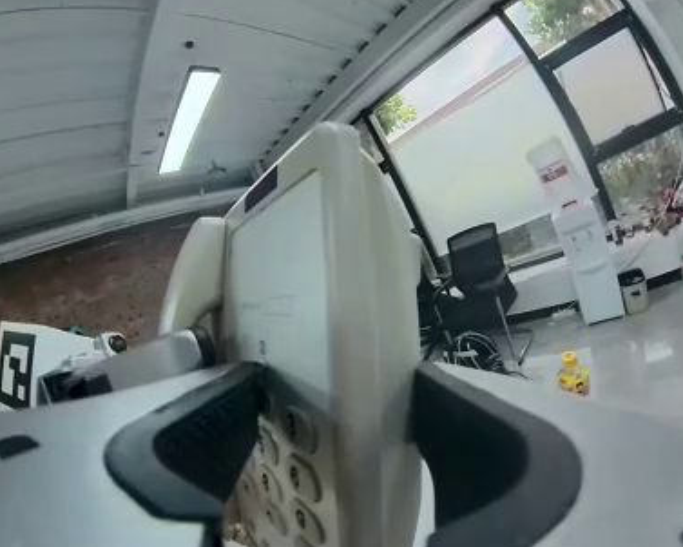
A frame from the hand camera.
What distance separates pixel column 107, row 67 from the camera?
1.086 m
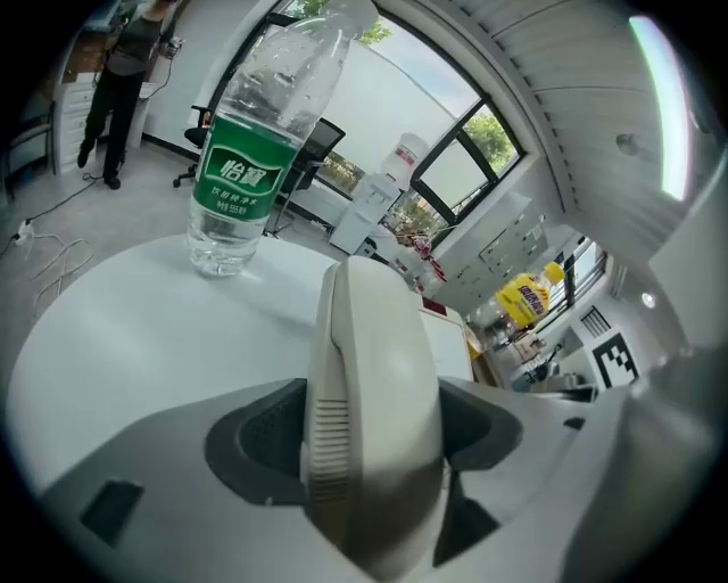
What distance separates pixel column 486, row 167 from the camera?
1.677 m
